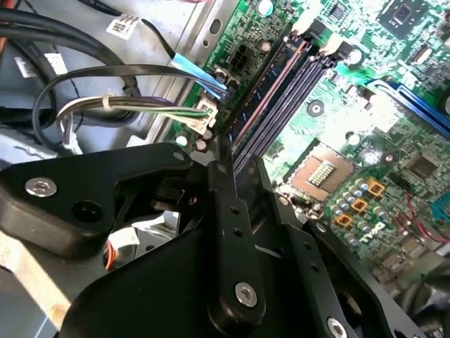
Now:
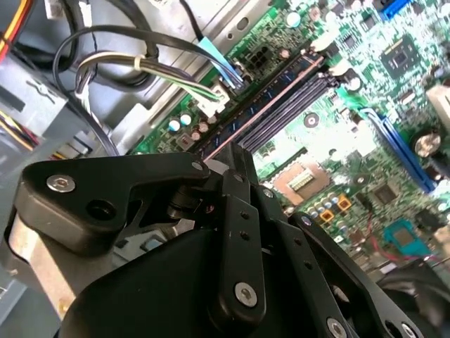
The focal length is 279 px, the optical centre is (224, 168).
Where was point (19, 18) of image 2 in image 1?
out of view
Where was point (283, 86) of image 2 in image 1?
[270, 83]
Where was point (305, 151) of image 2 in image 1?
[317, 142]
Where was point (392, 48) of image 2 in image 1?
[390, 4]
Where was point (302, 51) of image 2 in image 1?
[285, 38]
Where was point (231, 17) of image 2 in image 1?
[202, 23]
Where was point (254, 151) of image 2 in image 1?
[262, 155]
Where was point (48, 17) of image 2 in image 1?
[25, 75]
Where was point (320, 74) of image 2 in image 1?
[312, 58]
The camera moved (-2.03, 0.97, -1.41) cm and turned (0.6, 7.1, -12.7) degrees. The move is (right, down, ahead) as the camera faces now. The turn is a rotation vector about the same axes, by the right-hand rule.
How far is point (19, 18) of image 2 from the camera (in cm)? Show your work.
Same point in image 1: out of view, so can't triangulate
Depth ≈ 13.1 cm
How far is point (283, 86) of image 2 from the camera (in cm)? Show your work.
Same point in image 1: (270, 83)
Lens distortion: small
Without the rotation = (270, 83) rotated by (-0.6, -7.1, 12.7) degrees = (252, 96)
Parallax in x = 252 - 283 = -31 px
Pixels from centre = 252 - 224 = 28 px
Depth = (focal length × move right - pixels from centre × move ahead) / parallax = (279 × (-2.03) - 28 × (-1.41)) / (-31) = (-566.37 - (-39.48)) / (-31) = -526.89 / (-31) = 17.0 cm
